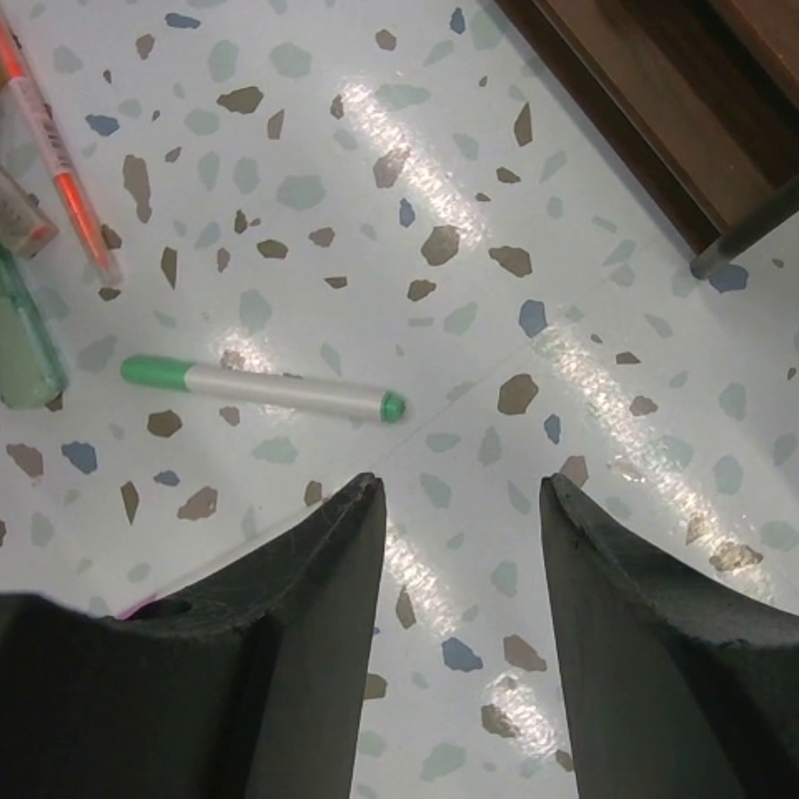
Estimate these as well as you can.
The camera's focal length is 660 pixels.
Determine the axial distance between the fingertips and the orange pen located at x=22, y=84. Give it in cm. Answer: Approx. 21.2 cm.
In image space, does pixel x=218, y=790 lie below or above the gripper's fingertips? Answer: Below.
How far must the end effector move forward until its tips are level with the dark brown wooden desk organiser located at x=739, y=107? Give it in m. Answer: Approx. 0.140 m.
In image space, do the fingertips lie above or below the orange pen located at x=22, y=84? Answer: Below.
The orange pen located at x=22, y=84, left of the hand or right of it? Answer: Left.
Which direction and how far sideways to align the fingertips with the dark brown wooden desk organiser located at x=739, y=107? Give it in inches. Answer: Right: 3.7 in.
